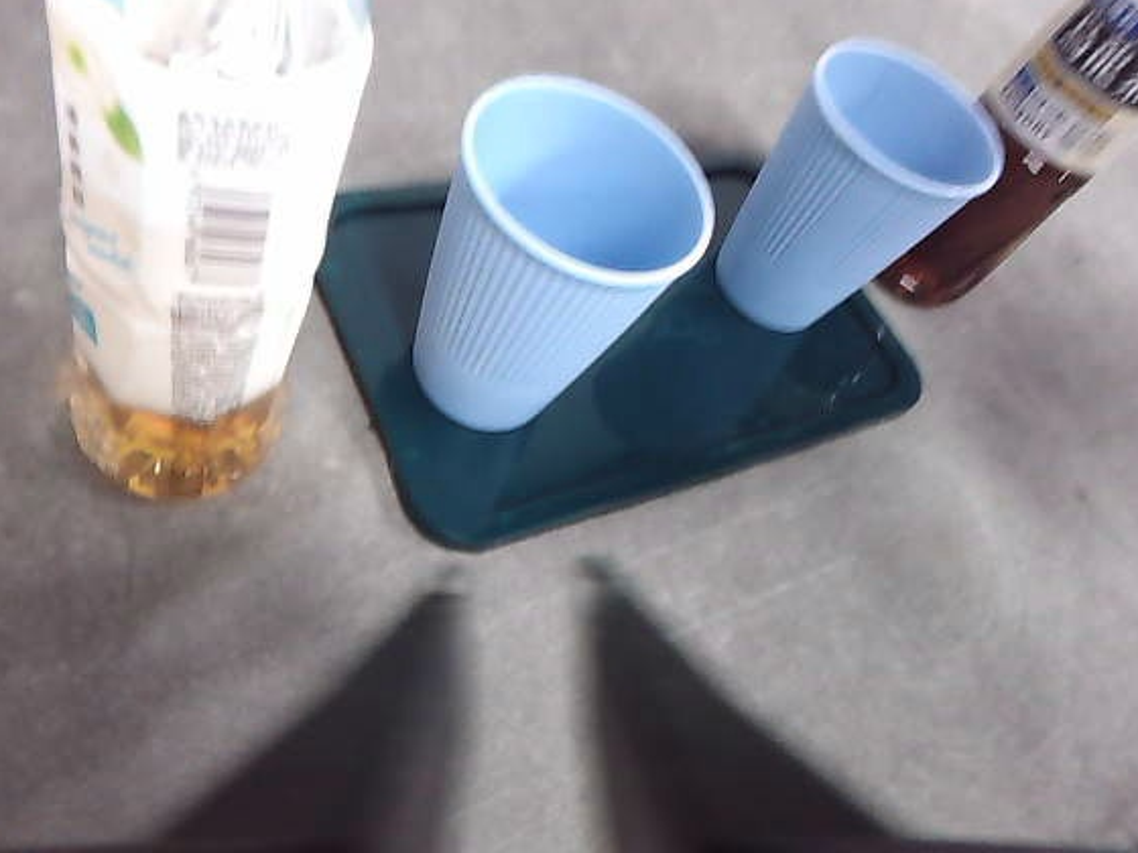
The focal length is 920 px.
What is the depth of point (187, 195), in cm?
19.5
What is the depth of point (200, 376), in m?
0.252
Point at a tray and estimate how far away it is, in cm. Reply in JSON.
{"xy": [702, 395], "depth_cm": 39.9}
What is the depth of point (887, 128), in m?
0.411
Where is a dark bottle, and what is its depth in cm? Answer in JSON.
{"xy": [1082, 90], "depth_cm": 37.5}
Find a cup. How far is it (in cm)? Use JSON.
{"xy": [580, 204], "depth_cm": 33.2}
